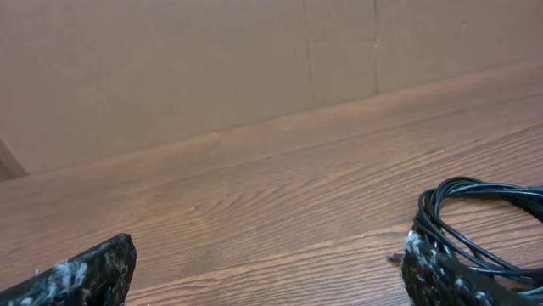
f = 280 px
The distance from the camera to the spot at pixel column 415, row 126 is 475 mm.
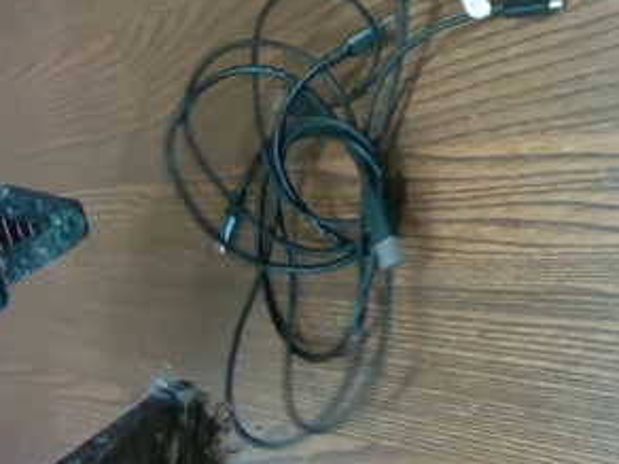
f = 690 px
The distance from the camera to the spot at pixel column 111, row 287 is 606 mm.
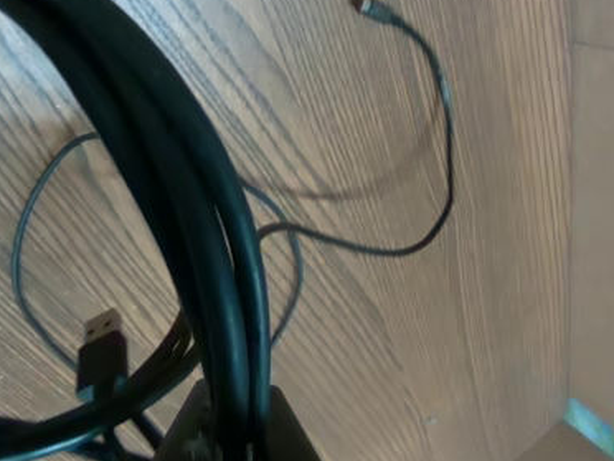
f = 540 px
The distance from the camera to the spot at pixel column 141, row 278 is 341 mm.
